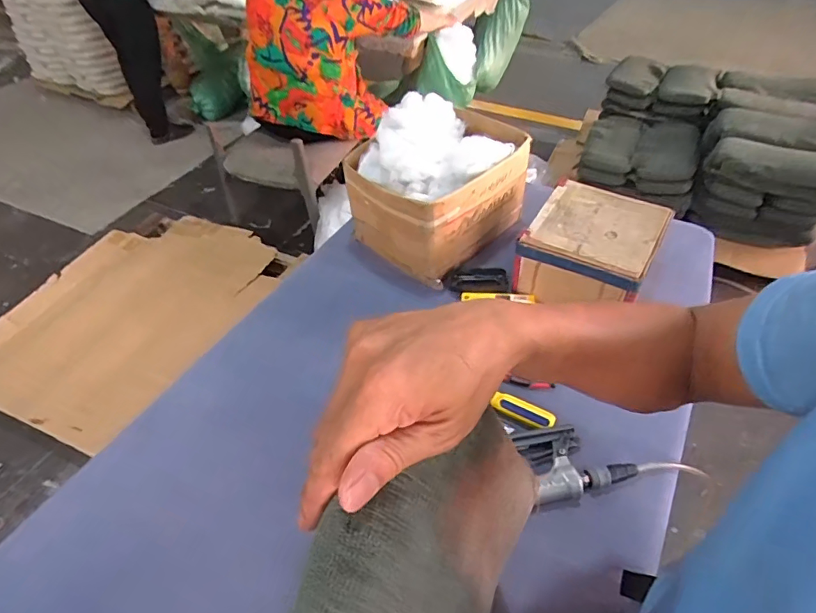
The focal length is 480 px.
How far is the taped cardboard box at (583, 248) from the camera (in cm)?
88.6
